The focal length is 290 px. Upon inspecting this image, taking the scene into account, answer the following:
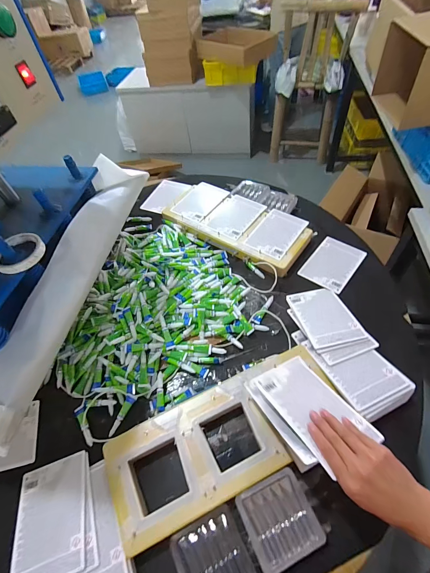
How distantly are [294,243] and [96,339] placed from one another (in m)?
0.544

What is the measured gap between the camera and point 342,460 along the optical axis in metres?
0.360

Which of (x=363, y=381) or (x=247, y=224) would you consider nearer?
(x=363, y=381)

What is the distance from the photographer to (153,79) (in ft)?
6.966

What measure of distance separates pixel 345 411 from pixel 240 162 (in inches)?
94.93

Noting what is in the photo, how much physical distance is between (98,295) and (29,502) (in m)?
0.413

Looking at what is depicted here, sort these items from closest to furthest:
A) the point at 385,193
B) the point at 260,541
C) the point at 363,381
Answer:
the point at 260,541 < the point at 363,381 < the point at 385,193

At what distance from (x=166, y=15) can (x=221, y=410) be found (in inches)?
92.79

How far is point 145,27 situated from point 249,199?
5.892ft

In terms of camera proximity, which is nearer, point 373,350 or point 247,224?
point 373,350

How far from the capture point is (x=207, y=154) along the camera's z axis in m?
2.555

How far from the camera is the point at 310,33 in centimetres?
168.2

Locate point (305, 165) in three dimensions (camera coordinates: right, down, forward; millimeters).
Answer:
(755, -1006, 2370)

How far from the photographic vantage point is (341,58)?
5.920 ft

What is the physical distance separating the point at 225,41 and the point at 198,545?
2630mm

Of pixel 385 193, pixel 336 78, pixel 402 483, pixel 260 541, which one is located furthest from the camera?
pixel 336 78

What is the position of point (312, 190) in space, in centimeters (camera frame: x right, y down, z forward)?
(75.3, -74.0, 220.1)

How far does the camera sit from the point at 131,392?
582mm

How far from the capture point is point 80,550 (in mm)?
436

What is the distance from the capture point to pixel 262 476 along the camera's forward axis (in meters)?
0.468

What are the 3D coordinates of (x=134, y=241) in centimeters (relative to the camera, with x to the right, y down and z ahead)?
(-23.8, -13.2, 84.0)

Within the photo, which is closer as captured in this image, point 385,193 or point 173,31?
point 385,193

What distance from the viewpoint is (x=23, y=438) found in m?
0.560
